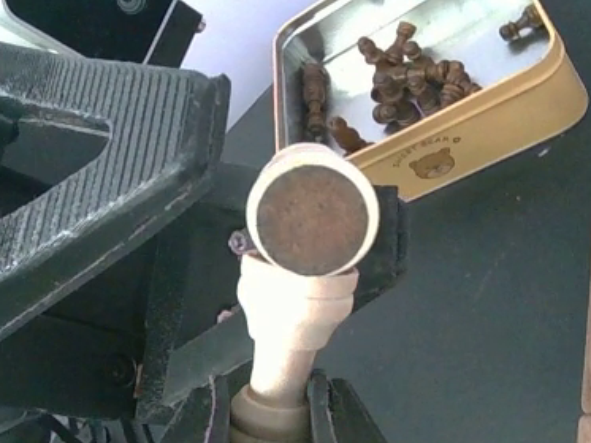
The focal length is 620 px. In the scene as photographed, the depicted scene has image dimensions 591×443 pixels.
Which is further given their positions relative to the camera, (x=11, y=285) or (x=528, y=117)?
(x=528, y=117)

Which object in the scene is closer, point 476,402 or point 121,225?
point 121,225

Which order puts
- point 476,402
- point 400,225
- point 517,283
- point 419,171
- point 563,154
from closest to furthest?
1. point 400,225
2. point 476,402
3. point 517,283
4. point 563,154
5. point 419,171

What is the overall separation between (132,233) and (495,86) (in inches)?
11.61

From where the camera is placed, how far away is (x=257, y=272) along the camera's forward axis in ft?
0.280

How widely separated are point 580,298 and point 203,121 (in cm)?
28.2

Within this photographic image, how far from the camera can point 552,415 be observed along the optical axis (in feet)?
0.952

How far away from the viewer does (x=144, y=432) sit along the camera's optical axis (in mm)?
429

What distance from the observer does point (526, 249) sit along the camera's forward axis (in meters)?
0.341

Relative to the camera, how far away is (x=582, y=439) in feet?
0.841

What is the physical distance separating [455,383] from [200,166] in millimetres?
282

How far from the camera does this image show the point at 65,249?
8.0 cm

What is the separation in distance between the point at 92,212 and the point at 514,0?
0.434 meters

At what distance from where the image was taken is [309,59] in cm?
52.4

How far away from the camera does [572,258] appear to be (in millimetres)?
323

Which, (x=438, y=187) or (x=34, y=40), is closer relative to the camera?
(x=34, y=40)

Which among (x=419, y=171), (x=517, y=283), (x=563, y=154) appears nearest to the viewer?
(x=517, y=283)

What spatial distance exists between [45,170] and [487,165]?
0.303 metres

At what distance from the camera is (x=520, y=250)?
0.342 m

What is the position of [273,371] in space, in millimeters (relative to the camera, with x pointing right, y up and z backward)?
(-3, -21, -88)

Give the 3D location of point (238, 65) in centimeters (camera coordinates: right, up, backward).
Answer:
(-5.9, 16.0, -62.8)

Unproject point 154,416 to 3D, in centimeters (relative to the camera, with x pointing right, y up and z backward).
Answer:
(-3.1, -4.3, -13.7)

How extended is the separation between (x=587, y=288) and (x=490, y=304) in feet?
0.156
